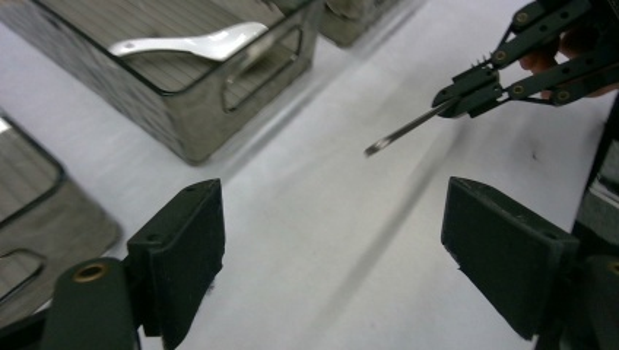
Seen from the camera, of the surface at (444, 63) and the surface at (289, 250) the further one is the surface at (444, 63).
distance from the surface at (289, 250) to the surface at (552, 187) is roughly 22.5 centimeters
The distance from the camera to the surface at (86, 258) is 18.1 centimeters.
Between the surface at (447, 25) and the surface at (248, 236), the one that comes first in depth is the surface at (248, 236).
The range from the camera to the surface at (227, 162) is 23.6 centimeters.
